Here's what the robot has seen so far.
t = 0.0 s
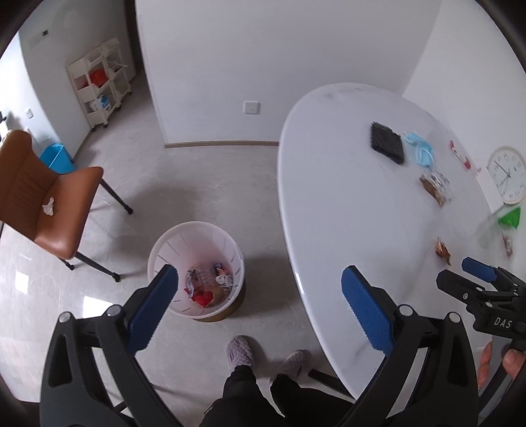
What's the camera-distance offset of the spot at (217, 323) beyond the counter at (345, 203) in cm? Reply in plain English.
Roughly 53.6cm farther from the camera.

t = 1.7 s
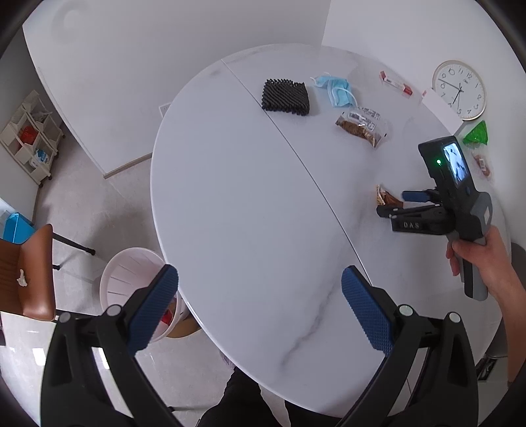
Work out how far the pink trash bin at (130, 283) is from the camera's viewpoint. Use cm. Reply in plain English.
53.7cm or so.

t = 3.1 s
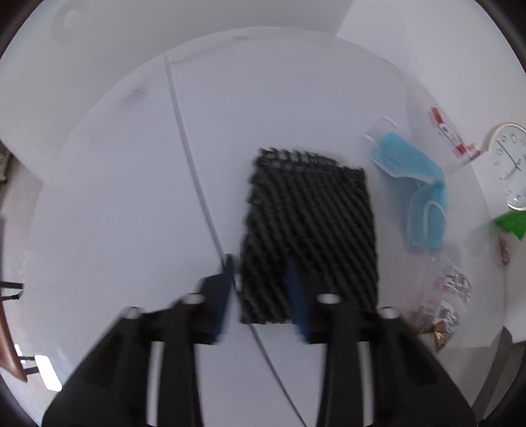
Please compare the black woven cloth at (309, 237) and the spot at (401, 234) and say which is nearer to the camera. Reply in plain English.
The nearer one is the black woven cloth at (309, 237).

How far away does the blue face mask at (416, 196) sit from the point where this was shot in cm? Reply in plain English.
Roughly 15.8cm from the viewpoint.

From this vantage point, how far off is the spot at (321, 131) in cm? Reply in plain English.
I'd estimate 19.4cm.

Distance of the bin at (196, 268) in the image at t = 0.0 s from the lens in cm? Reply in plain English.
I'd estimate 70.8cm.

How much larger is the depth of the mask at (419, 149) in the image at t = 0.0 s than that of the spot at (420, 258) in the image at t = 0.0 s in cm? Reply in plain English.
It's 13.2cm farther away.

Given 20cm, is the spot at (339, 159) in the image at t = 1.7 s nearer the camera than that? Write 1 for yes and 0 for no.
0

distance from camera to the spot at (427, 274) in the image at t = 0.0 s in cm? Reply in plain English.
That's 28.1cm.

